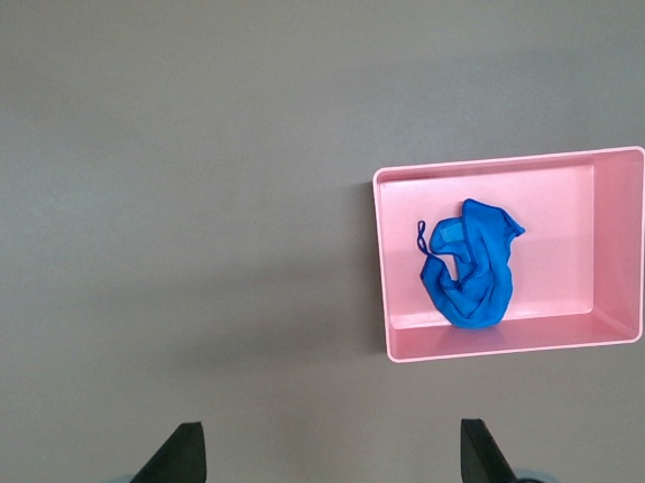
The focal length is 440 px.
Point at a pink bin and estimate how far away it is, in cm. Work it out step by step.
Position in the image: (577, 202)
Edges: (381, 266), (642, 243)
Size in pixels = sqrt((642 - 381)^2 + (266 - 243)^2) = 262 px
Actual size ≈ 33.4 cm
Depth = focal length * actual size / size in pixels = 440 * 33.4 / 262 = 56.1 cm
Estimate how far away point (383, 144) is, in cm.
59.7
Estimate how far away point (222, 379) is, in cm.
66.6
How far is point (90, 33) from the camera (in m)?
0.577
